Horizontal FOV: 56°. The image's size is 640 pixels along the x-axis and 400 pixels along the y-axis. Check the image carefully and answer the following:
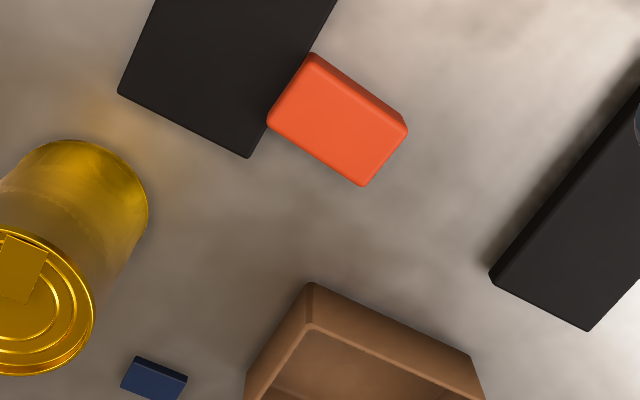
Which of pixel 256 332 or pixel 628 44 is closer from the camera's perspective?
pixel 628 44

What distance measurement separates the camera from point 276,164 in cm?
26.7

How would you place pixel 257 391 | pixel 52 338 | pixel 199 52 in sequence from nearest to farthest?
pixel 52 338, pixel 199 52, pixel 257 391

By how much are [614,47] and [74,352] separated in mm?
241

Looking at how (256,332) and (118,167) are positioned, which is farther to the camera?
(256,332)

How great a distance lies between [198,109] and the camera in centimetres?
24.3

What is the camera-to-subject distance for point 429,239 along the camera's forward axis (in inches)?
11.23

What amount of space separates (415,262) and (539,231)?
0.059m

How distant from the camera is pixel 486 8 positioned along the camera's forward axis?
0.785 ft

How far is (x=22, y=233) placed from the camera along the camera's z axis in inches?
7.51

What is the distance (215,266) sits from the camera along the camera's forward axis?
0.290m

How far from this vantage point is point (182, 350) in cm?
31.2

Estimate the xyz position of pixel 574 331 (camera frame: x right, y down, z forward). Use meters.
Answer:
(0.132, 0.068, 0.310)

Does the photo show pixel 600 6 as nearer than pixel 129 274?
Yes

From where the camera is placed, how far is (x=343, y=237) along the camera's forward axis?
284 mm

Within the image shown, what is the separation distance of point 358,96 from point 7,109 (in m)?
0.149

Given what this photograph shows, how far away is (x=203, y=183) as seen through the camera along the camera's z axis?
0.271 m

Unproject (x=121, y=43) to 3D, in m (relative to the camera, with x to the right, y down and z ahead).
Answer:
(-0.080, -0.063, 0.243)

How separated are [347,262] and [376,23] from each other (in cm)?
11.3

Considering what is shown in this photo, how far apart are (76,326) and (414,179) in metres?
0.152

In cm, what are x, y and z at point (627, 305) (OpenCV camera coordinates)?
(15.6, 5.3, 30.4)

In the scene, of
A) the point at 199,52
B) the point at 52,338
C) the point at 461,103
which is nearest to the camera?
the point at 52,338
